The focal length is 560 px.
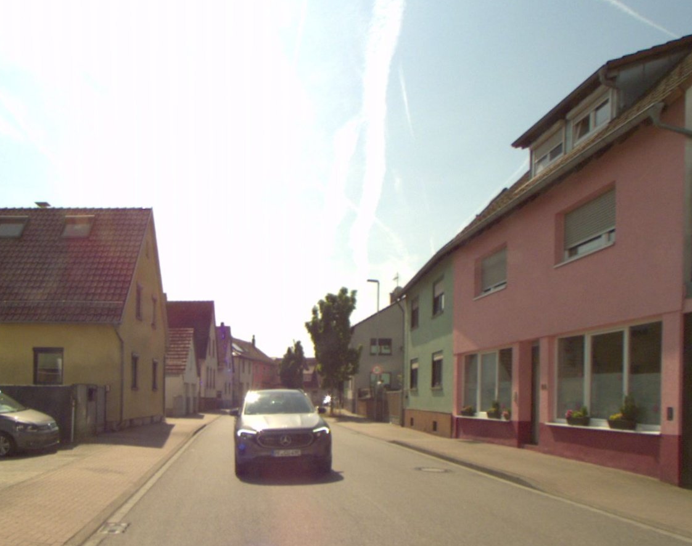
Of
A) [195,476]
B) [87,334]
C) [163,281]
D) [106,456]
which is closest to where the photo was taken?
[195,476]

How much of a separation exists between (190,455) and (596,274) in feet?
33.0

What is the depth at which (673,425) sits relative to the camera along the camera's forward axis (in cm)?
995

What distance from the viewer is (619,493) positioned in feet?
30.8

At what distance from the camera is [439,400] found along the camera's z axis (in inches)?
808

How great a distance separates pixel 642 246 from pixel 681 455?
3.65 m

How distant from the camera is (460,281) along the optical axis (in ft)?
62.8

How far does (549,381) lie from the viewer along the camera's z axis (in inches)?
537

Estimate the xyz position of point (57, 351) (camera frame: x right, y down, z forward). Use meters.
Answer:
(-9.60, 2.41, 17.12)

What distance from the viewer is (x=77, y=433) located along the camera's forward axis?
46.3ft

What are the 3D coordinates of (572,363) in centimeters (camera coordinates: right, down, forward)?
(483, 211, 1361)

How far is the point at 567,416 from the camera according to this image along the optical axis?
43.9 feet

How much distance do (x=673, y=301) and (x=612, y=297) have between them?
4.98ft

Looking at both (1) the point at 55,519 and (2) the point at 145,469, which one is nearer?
(1) the point at 55,519

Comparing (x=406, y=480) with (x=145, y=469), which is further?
(x=145, y=469)

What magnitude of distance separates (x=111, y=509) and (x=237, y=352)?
58.9 meters

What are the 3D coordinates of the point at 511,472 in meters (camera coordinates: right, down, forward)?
(3.03, 3.78, 10.86)

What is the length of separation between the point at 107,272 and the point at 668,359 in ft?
55.7

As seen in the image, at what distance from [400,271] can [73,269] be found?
105 ft

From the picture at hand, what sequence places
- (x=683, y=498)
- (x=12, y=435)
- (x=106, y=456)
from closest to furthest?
(x=683, y=498) → (x=12, y=435) → (x=106, y=456)

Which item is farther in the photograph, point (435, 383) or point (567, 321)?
point (435, 383)

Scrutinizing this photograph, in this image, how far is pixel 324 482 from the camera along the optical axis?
30.7 feet

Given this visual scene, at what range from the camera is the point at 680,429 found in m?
9.79
